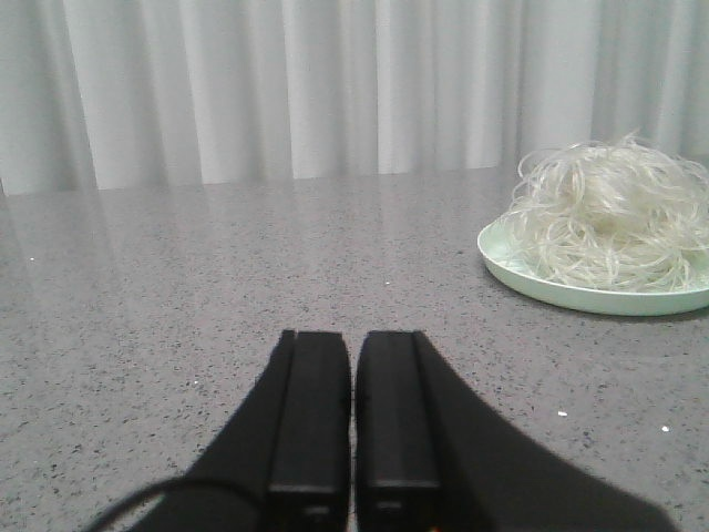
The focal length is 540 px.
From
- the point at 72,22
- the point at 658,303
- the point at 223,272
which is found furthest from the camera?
the point at 72,22

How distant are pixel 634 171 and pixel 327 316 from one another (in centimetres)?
23.1

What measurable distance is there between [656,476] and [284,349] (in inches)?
7.53

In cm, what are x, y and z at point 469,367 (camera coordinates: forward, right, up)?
(30.3, 6.3, -7.0)

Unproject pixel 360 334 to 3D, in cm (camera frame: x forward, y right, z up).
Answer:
(34.5, 0.3, -5.9)

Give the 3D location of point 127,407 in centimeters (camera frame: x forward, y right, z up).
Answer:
(28.7, -11.9, -8.7)

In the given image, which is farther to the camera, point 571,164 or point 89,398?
point 571,164

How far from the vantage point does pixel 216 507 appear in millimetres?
64

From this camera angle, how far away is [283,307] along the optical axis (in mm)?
389

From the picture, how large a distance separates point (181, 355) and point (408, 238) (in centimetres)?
24.9

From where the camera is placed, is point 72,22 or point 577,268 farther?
point 72,22

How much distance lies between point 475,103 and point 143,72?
46.8 cm

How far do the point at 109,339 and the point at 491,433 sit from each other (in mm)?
338

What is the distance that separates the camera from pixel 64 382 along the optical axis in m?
0.314

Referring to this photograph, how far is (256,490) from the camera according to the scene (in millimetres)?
68

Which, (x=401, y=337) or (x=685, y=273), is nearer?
(x=401, y=337)

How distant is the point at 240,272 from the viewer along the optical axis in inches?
18.05

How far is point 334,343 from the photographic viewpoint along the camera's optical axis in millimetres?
110

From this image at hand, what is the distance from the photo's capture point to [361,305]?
38.5 cm

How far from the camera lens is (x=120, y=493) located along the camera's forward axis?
0.751 feet

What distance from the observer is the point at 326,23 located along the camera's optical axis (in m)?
0.736

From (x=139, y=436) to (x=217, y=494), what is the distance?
8.88 inches

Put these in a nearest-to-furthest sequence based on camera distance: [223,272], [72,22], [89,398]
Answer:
1. [89,398]
2. [223,272]
3. [72,22]
